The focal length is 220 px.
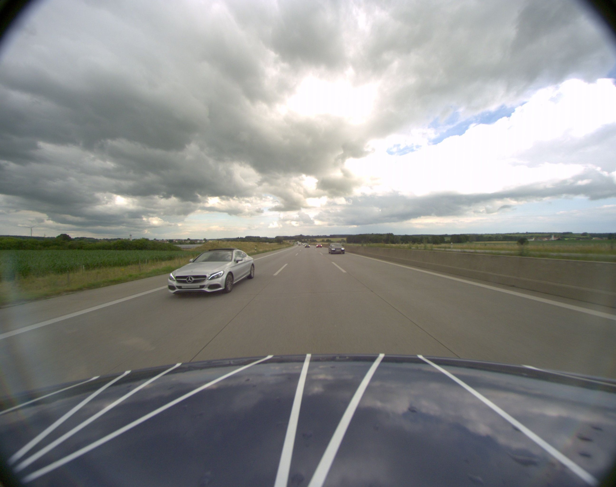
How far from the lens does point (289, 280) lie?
9.60 meters

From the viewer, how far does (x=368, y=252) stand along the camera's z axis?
75.5ft

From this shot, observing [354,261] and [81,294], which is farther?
[354,261]

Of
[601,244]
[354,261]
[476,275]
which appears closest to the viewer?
[476,275]

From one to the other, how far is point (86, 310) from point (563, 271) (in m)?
12.5

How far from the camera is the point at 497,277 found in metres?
7.19

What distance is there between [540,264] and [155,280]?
49.6ft

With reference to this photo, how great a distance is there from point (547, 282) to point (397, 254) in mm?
9666

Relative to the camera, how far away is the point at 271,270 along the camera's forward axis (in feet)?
45.2

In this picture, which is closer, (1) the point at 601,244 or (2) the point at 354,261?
(2) the point at 354,261

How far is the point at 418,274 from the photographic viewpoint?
1054 cm

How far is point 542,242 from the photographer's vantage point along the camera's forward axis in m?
27.2

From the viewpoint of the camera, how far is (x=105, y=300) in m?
7.02

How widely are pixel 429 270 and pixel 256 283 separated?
8667mm

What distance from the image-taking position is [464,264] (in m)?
8.80

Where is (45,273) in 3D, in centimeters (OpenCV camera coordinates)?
(-2387, 245, 1961)

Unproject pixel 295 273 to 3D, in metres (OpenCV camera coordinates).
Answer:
(-0.77, 1.51, 11.99)

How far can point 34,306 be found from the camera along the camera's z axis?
6642mm

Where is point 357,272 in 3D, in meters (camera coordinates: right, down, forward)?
(2.60, 1.42, 11.75)

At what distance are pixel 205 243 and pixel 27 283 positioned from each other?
56.2m

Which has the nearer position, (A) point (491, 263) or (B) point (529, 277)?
(B) point (529, 277)

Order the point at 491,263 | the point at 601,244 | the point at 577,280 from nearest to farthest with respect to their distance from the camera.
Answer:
the point at 577,280, the point at 491,263, the point at 601,244

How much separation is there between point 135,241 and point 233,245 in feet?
91.2
